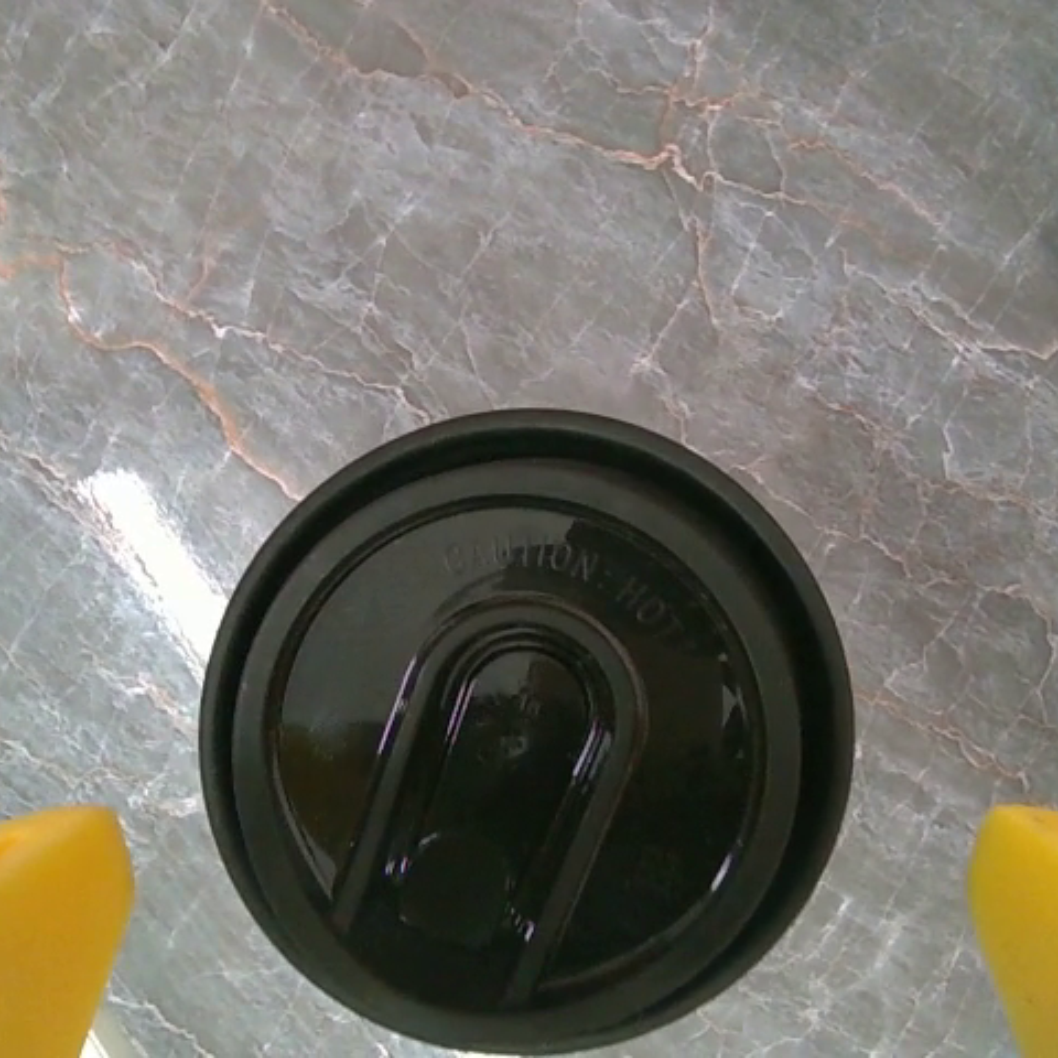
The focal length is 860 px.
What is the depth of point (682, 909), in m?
0.116
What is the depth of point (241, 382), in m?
0.220
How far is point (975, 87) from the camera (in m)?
0.212
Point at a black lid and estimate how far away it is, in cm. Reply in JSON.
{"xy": [527, 717], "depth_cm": 11.9}
